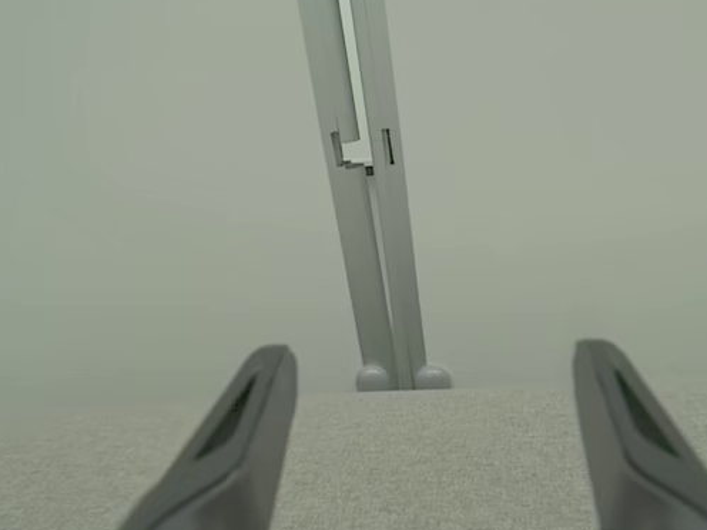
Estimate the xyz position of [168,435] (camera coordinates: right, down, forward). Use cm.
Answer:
(-12.0, 11.3, 46.6)

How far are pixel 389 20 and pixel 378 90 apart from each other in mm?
64

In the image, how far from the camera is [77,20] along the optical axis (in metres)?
0.742

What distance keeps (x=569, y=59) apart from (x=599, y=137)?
7.8 cm

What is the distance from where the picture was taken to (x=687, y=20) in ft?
2.006

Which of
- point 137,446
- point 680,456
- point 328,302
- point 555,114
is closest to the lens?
point 680,456

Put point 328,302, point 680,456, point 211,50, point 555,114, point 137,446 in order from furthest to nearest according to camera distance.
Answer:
point 328,302
point 211,50
point 555,114
point 137,446
point 680,456

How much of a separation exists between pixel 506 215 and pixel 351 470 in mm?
391

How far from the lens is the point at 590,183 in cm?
67.5

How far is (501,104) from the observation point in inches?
26.42

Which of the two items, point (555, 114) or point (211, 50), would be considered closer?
point (555, 114)

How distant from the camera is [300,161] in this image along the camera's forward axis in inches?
29.13

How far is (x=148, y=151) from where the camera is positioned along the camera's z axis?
0.771 metres

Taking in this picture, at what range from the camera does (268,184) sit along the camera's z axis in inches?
29.72

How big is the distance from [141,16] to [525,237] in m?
0.441

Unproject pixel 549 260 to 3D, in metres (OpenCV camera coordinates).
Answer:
(0.202, -0.005, 0.709)

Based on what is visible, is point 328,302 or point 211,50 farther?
point 328,302

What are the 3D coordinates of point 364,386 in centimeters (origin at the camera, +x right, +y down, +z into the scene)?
(1.3, 14.1, 80.3)

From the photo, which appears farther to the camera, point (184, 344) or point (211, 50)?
point (184, 344)

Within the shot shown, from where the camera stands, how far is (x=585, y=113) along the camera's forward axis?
2.153 feet

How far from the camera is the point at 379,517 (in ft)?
1.112

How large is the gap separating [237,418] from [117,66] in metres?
0.724

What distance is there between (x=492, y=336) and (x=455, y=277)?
7.9cm
